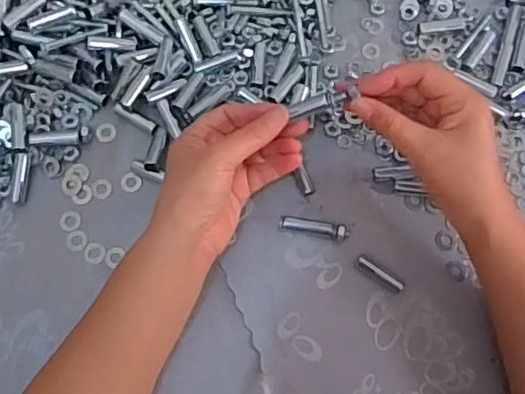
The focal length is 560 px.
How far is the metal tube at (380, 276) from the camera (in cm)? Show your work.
Edges: (357, 258), (403, 289)
True size: about 4.2 cm
Size in the image = sqrt((403 - 357)^2 + (289 - 258)^2) = 55 px
Depth = focal length * true size / size in the image = 560 * 4.2 / 55 = 42.8 cm
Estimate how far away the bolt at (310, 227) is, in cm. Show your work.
Edges: (280, 220), (349, 234)
True size: about 5.5 cm
Size in the image = sqrt((349 - 280)^2 + (234 - 220)^2) = 70 px
Depth = focal length * true size / size in the image = 560 * 5.5 / 70 = 44.0 cm
